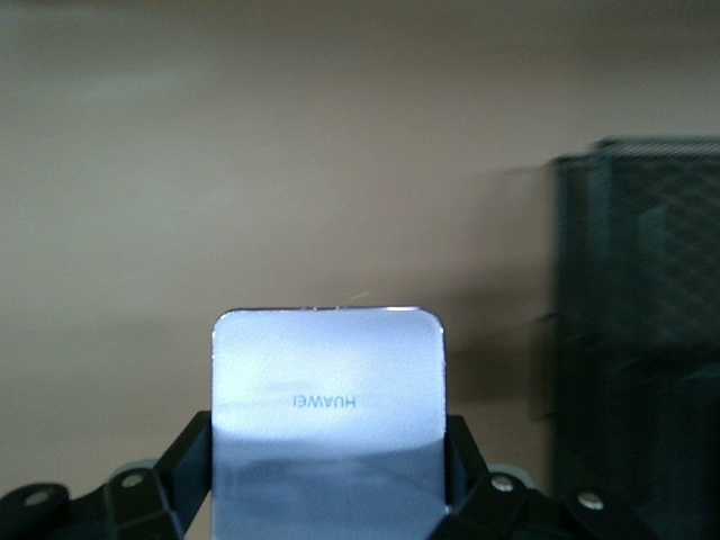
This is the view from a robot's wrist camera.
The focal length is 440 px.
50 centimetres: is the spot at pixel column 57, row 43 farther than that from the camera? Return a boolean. false
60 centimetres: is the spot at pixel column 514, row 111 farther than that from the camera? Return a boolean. false
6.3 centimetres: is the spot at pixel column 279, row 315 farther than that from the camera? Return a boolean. true
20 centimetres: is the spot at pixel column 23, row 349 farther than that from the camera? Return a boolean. true
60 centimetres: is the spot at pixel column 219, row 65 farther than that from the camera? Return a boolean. false
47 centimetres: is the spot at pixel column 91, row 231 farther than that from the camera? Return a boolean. false
